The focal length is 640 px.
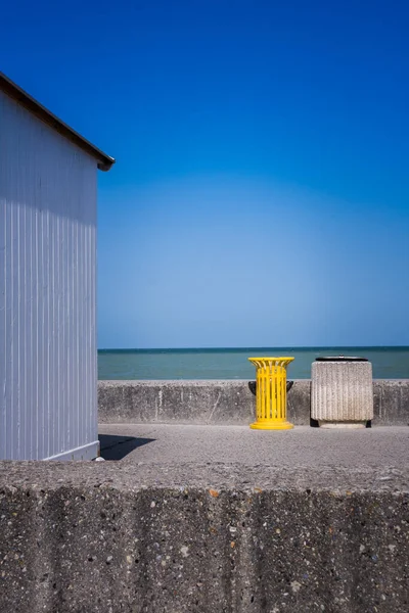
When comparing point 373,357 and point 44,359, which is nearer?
point 44,359

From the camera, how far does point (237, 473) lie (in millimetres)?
2383

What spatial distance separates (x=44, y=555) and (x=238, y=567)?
68cm

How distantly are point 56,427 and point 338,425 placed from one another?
18.7ft

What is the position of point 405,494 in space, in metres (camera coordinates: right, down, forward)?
(0.66, 0.62, 2.10)

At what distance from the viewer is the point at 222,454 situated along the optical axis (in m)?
8.20

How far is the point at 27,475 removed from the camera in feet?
7.98

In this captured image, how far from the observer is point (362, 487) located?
216 centimetres

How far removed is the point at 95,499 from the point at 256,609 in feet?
2.17

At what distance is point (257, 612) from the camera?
2160 millimetres

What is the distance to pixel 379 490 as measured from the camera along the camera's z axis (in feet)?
6.98

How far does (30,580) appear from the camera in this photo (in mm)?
2238

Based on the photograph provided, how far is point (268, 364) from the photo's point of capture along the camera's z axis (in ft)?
37.7

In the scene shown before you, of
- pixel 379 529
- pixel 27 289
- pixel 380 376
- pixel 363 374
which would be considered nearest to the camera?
pixel 379 529

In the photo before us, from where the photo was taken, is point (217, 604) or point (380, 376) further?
point (380, 376)

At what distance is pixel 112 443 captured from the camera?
9383mm

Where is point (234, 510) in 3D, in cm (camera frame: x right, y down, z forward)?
(10, 69, 217)

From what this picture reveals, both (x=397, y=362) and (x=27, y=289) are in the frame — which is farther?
(x=397, y=362)

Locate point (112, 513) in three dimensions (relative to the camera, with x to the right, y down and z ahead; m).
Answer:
(-0.32, 0.72, 2.23)

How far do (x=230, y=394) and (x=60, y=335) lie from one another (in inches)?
202

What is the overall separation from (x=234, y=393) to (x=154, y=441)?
2608 millimetres

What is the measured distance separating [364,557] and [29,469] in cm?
132

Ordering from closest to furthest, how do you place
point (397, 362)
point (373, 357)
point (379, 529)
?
point (379, 529), point (397, 362), point (373, 357)
